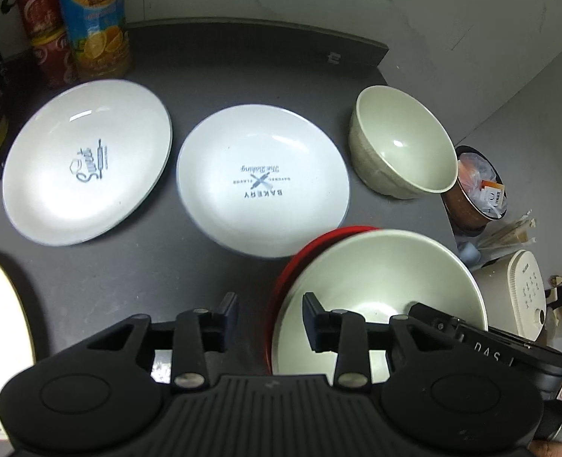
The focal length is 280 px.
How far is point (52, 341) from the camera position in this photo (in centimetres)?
17.6

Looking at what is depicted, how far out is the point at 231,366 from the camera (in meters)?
0.219

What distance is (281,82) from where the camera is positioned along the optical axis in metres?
0.350

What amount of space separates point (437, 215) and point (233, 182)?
0.913 ft

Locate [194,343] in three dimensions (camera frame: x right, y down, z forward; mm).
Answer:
(-26, 35, 76)

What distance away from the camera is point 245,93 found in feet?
1.069

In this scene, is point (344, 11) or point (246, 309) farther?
point (344, 11)

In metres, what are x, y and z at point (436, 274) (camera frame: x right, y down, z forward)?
(0.110, 0.032, 0.173)

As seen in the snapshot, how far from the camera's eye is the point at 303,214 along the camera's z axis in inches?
11.04

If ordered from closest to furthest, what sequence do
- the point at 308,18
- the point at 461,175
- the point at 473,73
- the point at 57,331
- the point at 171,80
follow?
1. the point at 57,331
2. the point at 171,80
3. the point at 308,18
4. the point at 473,73
5. the point at 461,175

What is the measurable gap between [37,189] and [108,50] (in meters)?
0.181

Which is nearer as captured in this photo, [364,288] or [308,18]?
[364,288]

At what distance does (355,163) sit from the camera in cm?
30.7

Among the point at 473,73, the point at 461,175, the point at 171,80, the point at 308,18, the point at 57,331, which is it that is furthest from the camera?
the point at 461,175

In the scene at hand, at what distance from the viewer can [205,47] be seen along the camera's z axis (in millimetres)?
339

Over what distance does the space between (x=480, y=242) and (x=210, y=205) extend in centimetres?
80.3

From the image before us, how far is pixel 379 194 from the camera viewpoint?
325 millimetres

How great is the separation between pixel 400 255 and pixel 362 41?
0.396 meters

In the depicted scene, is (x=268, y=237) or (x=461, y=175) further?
(x=461, y=175)

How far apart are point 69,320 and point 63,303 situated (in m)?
0.017

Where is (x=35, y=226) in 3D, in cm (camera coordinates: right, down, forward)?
(-23.0, -0.3, 18.4)

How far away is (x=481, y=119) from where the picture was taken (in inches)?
26.65

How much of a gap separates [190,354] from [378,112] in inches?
13.58
